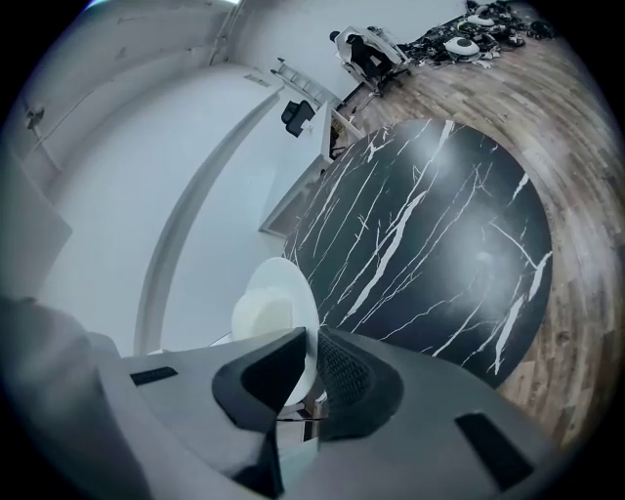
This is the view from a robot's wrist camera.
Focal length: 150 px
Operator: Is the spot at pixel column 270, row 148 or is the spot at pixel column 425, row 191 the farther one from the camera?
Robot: the spot at pixel column 270, row 148
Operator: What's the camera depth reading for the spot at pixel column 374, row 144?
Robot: 368 millimetres
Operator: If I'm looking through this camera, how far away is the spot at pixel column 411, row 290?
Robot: 201 millimetres
